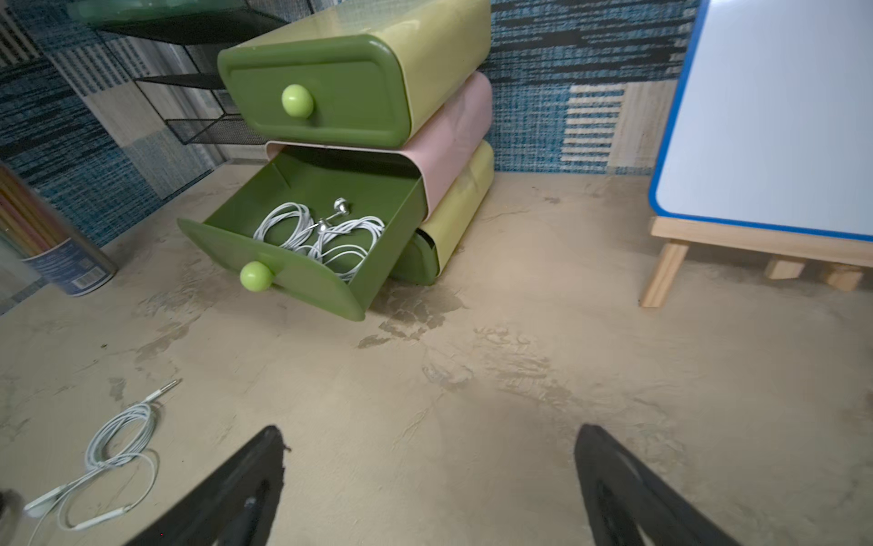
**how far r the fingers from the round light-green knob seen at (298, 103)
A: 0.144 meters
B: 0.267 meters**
B: 0.267 meters

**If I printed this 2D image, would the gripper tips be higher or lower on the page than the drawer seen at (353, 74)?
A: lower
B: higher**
A: lower

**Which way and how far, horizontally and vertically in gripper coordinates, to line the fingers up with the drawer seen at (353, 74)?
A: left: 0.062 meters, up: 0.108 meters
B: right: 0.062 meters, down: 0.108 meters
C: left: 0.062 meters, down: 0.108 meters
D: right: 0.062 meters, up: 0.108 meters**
A: left: 0.062 meters, up: 0.108 meters

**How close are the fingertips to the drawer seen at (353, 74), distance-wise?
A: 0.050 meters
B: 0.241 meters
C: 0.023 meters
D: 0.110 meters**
B: 0.241 meters

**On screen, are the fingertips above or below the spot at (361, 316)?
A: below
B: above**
A: below

